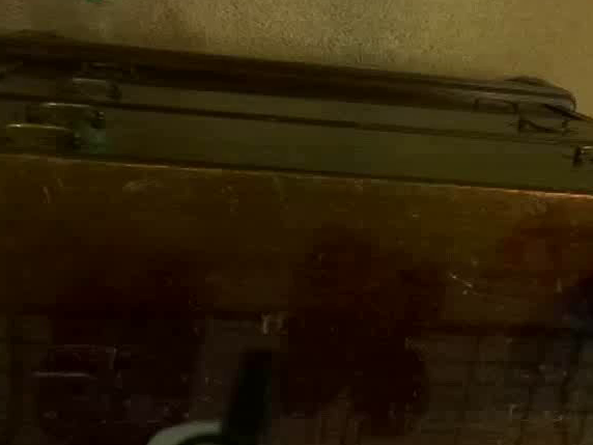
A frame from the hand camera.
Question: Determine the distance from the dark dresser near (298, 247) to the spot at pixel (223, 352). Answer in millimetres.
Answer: 105 mm

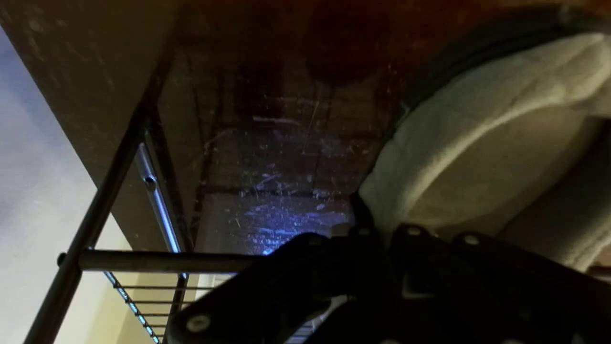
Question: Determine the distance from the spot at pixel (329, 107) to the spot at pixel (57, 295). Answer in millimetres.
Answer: 245 mm

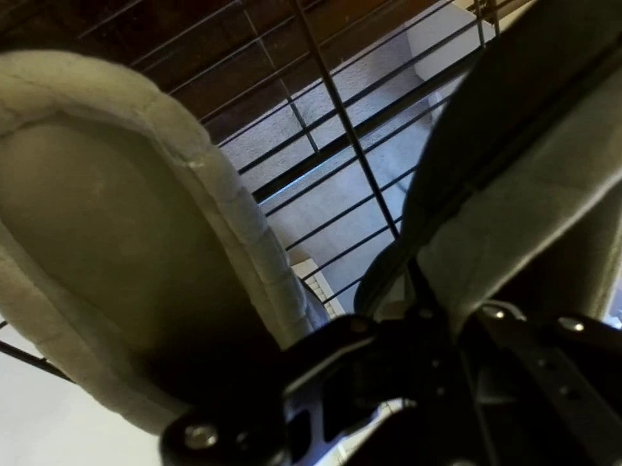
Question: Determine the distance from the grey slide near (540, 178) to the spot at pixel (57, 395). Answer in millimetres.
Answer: 830 mm

